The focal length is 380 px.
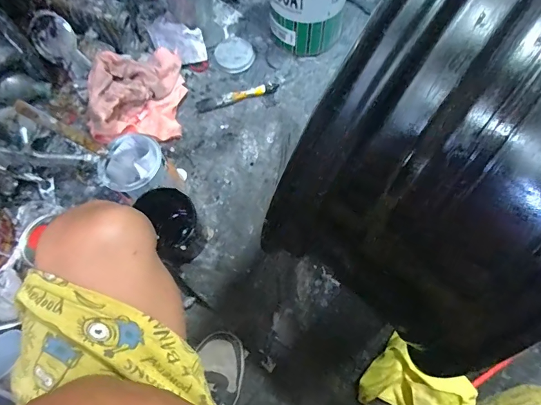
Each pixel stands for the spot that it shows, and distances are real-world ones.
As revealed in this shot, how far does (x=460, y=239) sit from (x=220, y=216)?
48.7 cm

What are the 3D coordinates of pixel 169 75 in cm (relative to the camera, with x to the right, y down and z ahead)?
(-21.5, -27.1, 81.1)

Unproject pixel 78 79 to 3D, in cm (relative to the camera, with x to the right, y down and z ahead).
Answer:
(-41.3, -26.5, 81.8)

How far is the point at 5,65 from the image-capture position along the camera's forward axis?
73.3 cm

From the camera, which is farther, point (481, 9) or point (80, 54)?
point (80, 54)

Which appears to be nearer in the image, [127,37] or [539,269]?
[539,269]

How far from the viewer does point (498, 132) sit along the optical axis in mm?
284

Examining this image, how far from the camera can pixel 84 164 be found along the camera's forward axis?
762mm

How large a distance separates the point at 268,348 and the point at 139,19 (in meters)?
0.77

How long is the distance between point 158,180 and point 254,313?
0.29 meters

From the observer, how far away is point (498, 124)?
28.4cm

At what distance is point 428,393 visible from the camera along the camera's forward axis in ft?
1.96

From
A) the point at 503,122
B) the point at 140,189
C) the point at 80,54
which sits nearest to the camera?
the point at 503,122

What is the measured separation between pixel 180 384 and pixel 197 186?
1.508 ft

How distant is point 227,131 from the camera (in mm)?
803

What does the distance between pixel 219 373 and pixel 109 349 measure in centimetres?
33.3

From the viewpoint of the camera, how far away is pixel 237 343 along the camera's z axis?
2.104ft

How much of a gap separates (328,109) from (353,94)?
23 mm

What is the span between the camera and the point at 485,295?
31.3cm

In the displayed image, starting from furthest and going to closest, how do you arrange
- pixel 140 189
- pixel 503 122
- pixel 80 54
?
pixel 80 54 → pixel 140 189 → pixel 503 122

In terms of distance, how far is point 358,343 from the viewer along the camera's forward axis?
668 mm

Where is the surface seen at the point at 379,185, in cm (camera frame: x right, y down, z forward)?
(9.7, -1.5, 34.1)

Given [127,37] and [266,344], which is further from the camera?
[127,37]
